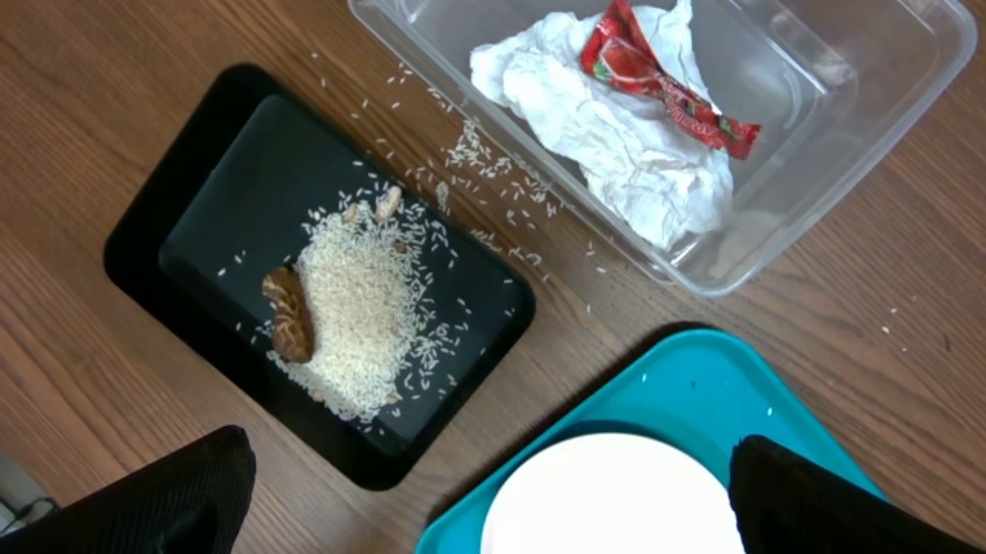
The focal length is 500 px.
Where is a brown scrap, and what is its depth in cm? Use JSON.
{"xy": [293, 337], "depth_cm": 36.2}
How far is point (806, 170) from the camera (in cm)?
32.4
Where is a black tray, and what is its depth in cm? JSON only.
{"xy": [258, 166], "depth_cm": 37.5}
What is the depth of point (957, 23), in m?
0.244
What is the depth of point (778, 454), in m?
0.083
